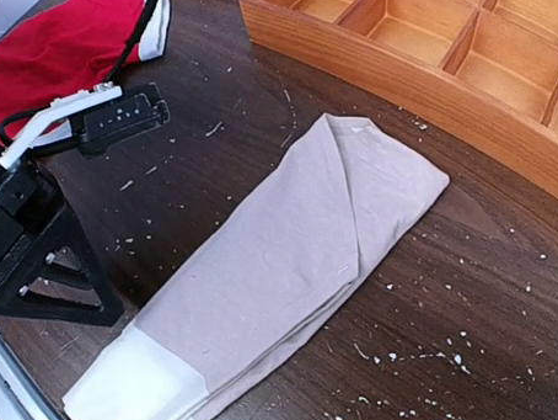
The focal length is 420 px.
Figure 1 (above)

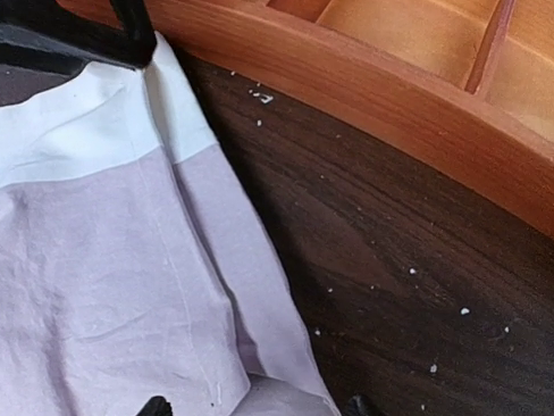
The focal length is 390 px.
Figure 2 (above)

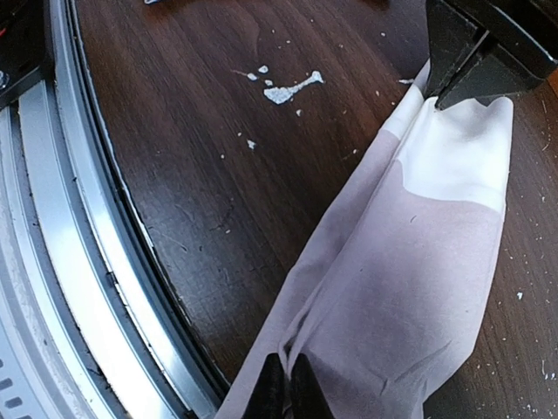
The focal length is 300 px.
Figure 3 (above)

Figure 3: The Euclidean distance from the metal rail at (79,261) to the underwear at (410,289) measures 5.9 in.
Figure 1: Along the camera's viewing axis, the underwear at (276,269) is 9.8 in out.
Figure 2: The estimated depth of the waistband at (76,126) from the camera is 7.0 in.
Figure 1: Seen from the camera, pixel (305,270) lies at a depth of 9.6 in.
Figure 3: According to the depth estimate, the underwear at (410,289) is 4.7 in from the camera.
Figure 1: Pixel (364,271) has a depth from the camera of 9.7 in.
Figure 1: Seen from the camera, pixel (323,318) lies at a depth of 9.5 in.
